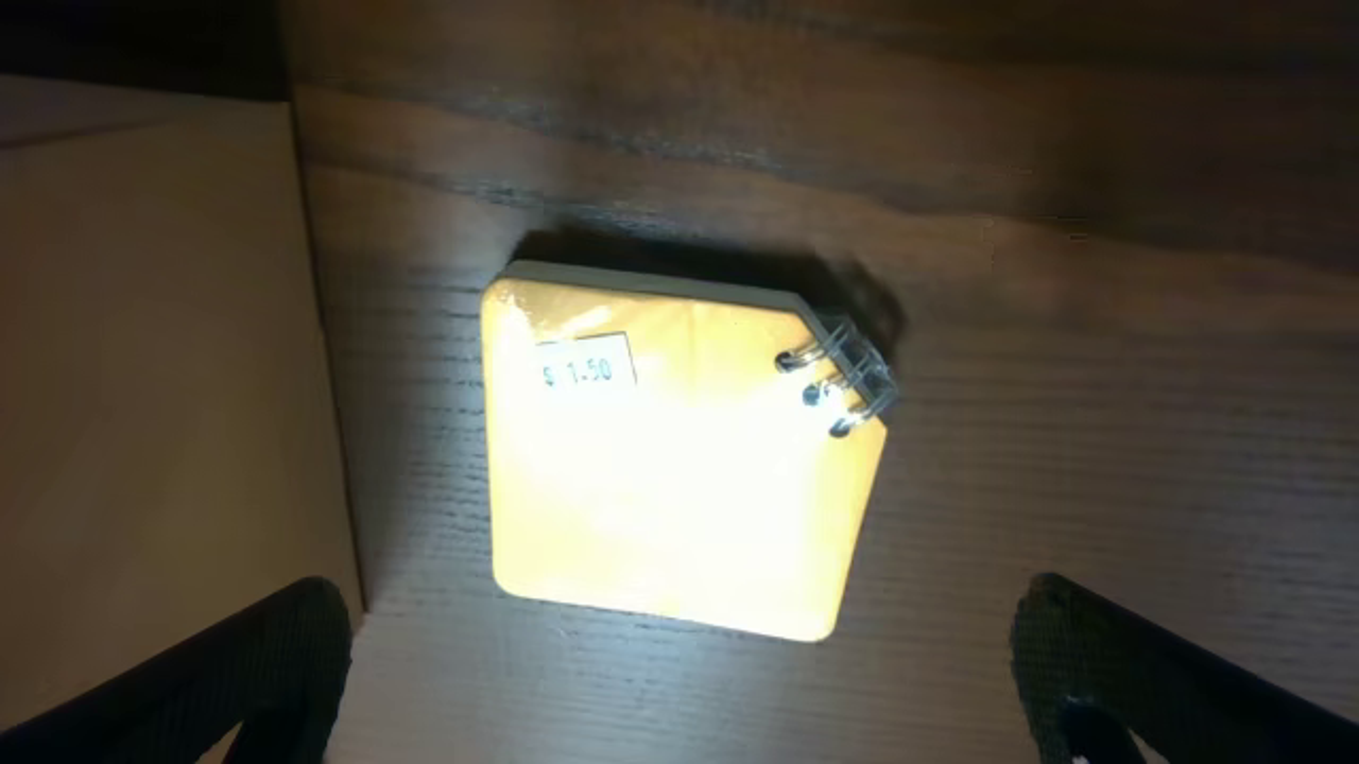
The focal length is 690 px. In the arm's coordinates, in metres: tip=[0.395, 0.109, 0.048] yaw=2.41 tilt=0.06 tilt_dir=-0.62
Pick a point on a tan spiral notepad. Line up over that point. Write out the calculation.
Tan spiral notepad: pixel (686, 433)
Spot straight below the gripper: (688, 447)
Error right in the image ≈ 0.000 m
Error up in the image ≈ 0.003 m
Image right, in the arm's axes = (cos(yaw), sin(yaw)) = (cos(2.41), sin(2.41)) = (-0.744, 0.668)
Image up, in the arm's axes = (-sin(yaw), cos(yaw)) = (-0.668, -0.744)
Move = error right × image right + error up × image up = 0.000 × (-0.744, 0.668) + 0.003 × (-0.668, -0.744) = (-0.002, -0.002) m
Target = tip + move = (0.395, 0.109) + (-0.002, -0.002) = (0.393, 0.107) m
Length of the move = √((-0.002)² + (-0.002)²) = 0.003 m
Already lined up (within 0.02 m)? 0.003 < 0.02, so yes
